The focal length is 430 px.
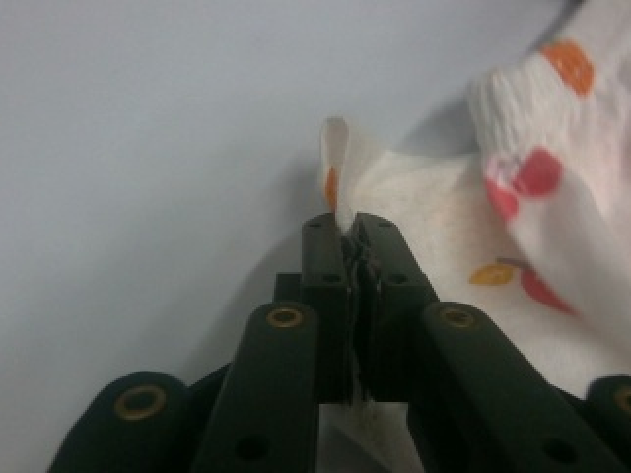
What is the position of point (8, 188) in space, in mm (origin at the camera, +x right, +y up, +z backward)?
(-87, 14, -119)

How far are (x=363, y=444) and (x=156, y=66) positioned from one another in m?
0.125

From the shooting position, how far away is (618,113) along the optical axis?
13.8cm

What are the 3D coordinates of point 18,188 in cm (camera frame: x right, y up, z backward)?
(-8.4, 1.4, -11.9)

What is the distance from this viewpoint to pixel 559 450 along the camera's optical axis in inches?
1.90

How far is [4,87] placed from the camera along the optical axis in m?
0.132

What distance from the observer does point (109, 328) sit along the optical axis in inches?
4.15

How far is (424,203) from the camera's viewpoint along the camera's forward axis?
0.118 metres

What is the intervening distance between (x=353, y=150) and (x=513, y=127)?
4.8cm

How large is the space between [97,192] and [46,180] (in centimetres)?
1.6

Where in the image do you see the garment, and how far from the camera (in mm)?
(568, 227), 112 mm

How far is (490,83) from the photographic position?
4.83 inches

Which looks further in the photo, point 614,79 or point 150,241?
point 614,79

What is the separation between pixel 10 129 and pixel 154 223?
57 mm

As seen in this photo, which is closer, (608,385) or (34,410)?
(608,385)

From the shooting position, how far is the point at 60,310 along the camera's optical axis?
0.107 metres

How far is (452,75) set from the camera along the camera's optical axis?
140mm

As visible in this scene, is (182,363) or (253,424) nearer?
(253,424)
